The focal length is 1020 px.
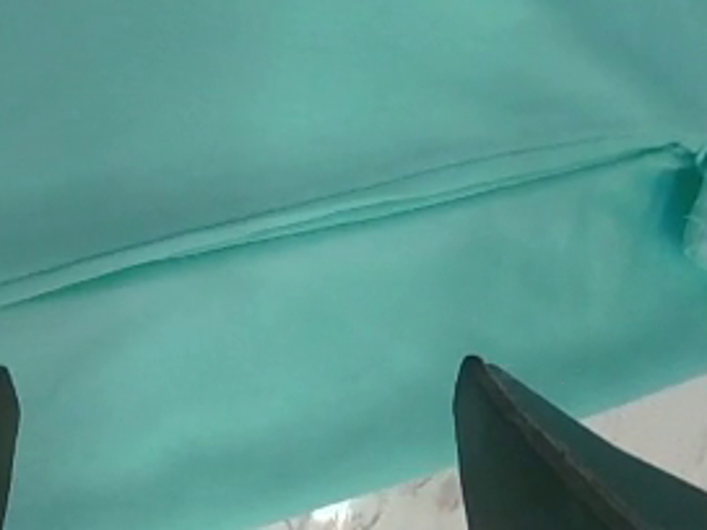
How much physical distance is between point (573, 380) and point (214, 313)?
15.1 cm

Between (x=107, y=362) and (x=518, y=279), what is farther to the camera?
(x=518, y=279)

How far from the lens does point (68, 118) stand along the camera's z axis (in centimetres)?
26.9

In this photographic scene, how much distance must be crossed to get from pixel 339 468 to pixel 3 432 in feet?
0.69

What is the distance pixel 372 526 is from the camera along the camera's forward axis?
0.36 metres

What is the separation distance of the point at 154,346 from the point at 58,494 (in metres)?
0.05

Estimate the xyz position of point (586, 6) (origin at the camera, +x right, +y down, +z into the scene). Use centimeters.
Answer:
(7.6, -8.6, 34.7)

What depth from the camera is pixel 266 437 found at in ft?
1.05

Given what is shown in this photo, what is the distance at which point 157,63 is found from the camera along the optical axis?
27.8 centimetres

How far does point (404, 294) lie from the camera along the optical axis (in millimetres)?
336

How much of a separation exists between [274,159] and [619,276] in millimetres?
154

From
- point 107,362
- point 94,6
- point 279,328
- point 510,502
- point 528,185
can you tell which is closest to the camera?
point 510,502

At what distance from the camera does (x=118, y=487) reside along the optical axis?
0.30 metres

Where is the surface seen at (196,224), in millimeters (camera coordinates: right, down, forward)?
(-46, -12, 291)

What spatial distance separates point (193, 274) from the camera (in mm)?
298

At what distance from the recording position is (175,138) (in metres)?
0.28

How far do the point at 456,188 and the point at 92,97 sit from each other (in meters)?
0.12

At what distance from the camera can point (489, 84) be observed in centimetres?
33.1

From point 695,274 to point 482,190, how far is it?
0.12 metres

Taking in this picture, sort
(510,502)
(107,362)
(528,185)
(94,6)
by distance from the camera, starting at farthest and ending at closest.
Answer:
1. (528,185)
2. (107,362)
3. (94,6)
4. (510,502)

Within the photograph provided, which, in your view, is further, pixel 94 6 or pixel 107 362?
pixel 107 362

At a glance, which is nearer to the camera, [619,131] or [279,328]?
[279,328]

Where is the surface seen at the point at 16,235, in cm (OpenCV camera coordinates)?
(-9.1, -0.8, 26.7)
